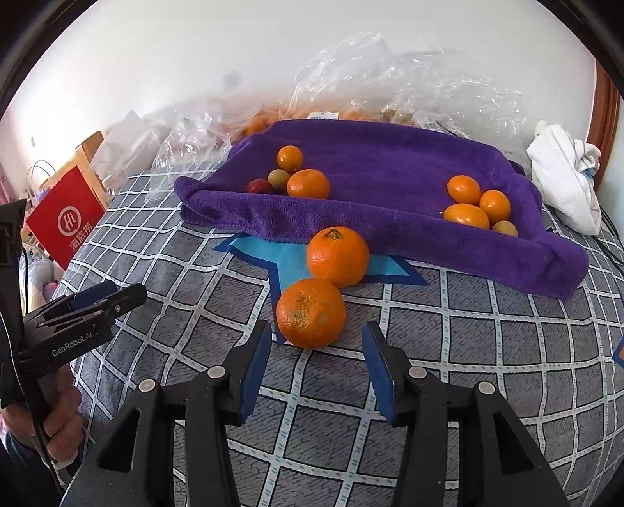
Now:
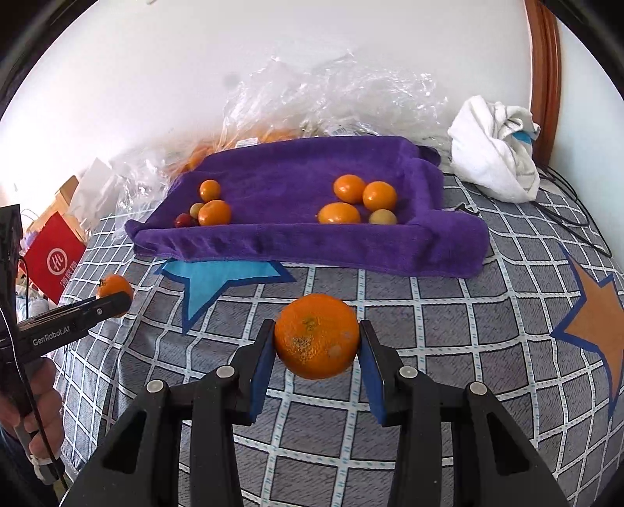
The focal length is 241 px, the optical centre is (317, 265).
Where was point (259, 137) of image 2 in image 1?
[340, 112]
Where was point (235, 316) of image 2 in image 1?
[361, 323]
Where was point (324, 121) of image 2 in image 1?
[415, 112]
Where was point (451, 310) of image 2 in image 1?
[559, 329]
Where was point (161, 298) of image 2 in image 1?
[232, 286]
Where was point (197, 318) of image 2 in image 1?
hidden
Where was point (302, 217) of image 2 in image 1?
[417, 210]
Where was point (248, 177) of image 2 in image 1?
[332, 153]
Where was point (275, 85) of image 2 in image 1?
[360, 63]
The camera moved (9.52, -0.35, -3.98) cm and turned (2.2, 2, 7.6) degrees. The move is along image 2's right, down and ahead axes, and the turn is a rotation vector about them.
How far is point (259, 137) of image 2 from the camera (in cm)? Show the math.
Same point in image 1: (340, 112)
Lens distortion: too large to triangulate
Estimated depth: about 38.1 cm
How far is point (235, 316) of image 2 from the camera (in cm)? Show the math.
Same point in image 1: (361, 323)
Lens distortion: small
Corrected for the turn = (361, 323) rotated by (-2.2, -2, -7.6) degrees = (361, 327)
Disparity in x = 361 - 235 = 126 px
Pixels from centre = 361 - 317 = 44 px
Depth = (focal length * move right - pixels from centre * move ahead) / disparity = (241 * 9.52 - 44 * (-3.98)) / 126 = (2294.32 - (-175.12)) / 126 = 2469.44 / 126 = 19.6 cm
